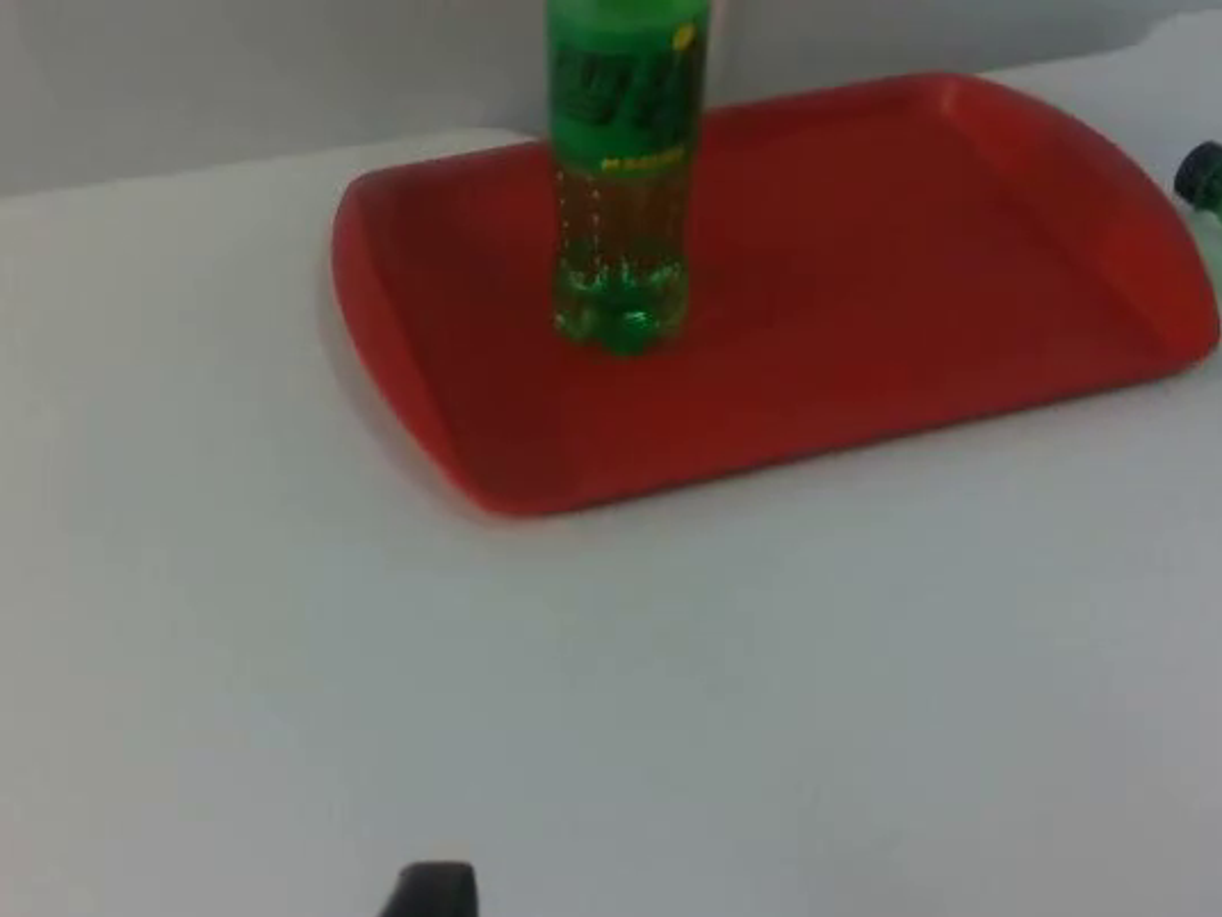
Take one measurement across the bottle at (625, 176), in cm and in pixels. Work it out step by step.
Real size ~ 5.4 cm
Edge pixels: (557, 176), (689, 176)
Size in pixels = 689 - 557 = 132 px
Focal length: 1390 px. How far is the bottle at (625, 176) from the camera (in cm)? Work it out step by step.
Depth = focal length * real size / size in pixels = 1390 * 5.4 / 132 = 56.9 cm
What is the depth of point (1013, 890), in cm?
45.1
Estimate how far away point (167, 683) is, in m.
0.514
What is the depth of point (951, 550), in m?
0.553
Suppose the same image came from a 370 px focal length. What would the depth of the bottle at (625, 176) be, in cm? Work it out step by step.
Depth = focal length * real size / size in pixels = 370 * 5.4 / 132 = 15.1 cm
